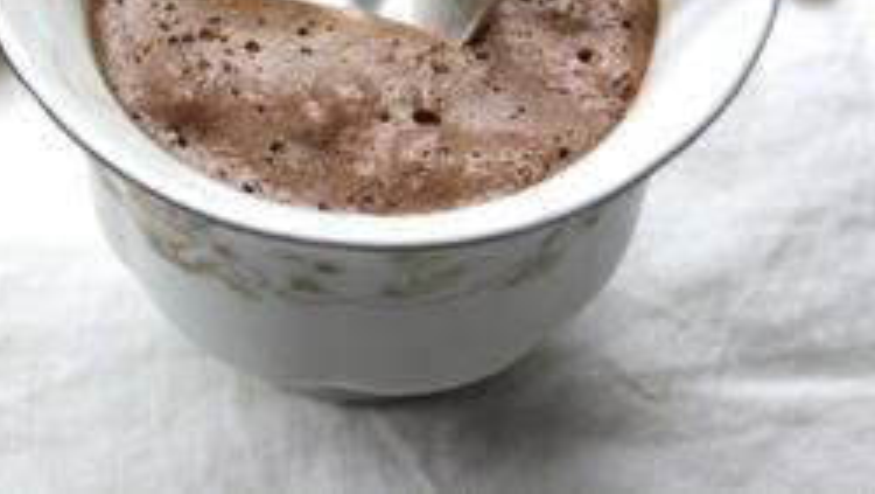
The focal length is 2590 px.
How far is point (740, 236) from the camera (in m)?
0.342
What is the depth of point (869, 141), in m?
0.348
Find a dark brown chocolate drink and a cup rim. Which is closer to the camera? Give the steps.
Dark brown chocolate drink: at (351, 64), depth ≈ 30.9 cm
Cup rim: at (306, 215), depth ≈ 27.6 cm
Comparison: 27.6 < 30.9
Closer: cup rim
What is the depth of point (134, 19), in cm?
31.8
